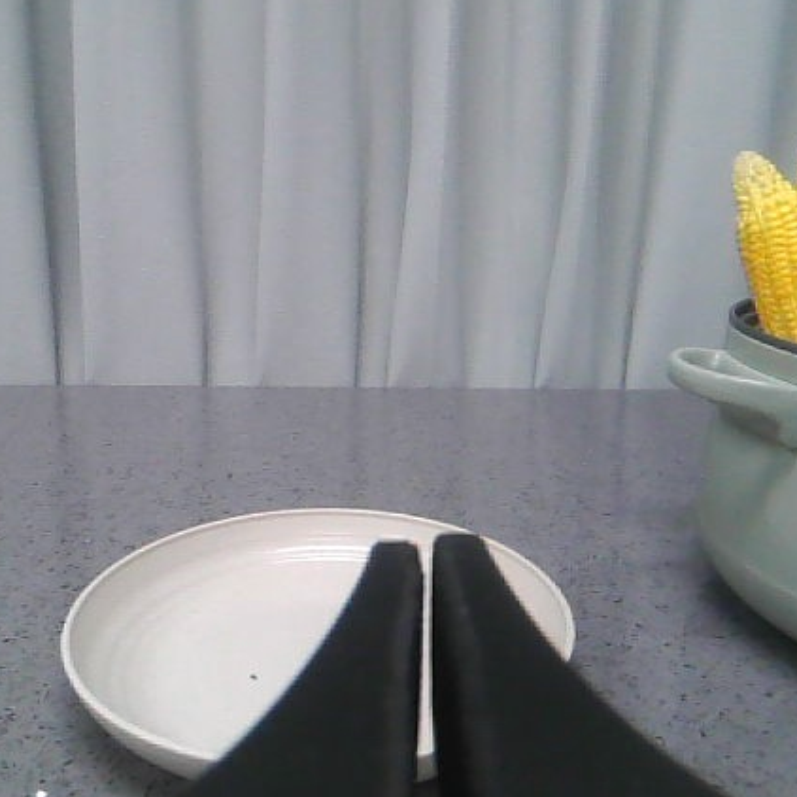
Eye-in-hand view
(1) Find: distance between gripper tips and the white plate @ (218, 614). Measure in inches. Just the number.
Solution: 12.1
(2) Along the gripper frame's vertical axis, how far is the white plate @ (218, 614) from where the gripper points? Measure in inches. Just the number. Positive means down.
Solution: 7.0
